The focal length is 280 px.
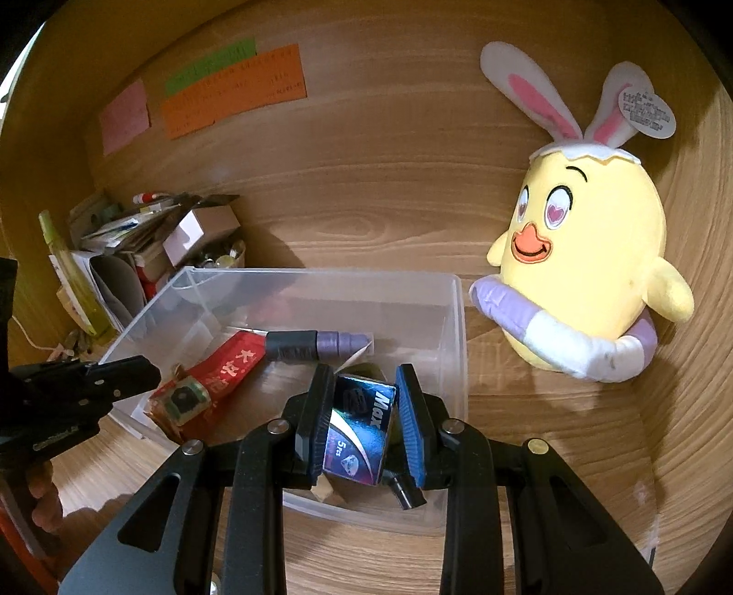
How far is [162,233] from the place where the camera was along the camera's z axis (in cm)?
25.3

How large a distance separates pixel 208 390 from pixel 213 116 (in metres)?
0.295

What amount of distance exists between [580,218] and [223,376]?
0.945 feet

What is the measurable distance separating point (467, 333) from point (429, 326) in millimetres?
51

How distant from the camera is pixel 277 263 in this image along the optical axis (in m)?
0.354

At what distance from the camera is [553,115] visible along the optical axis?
14.9cm

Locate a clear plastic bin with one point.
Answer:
(453, 330)

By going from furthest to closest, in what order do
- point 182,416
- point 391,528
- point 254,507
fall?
point 182,416 → point 391,528 → point 254,507

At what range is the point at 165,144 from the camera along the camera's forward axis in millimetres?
268

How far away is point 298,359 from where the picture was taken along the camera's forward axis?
0.741 ft

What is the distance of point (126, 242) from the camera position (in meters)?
0.233

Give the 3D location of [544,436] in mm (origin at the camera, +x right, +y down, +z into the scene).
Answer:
(132, 95, 156)

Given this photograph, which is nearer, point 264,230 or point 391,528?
point 391,528

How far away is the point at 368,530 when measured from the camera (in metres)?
0.129

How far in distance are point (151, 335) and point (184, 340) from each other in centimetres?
4.3

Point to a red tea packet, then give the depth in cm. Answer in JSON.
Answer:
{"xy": [229, 366], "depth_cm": 22.8}

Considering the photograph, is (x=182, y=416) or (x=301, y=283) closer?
(x=182, y=416)

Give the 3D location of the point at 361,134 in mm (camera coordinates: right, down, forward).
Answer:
(0, -164, 240)

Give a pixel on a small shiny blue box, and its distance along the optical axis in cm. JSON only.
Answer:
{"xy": [361, 430], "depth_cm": 10.4}

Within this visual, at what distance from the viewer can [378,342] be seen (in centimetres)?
24.2
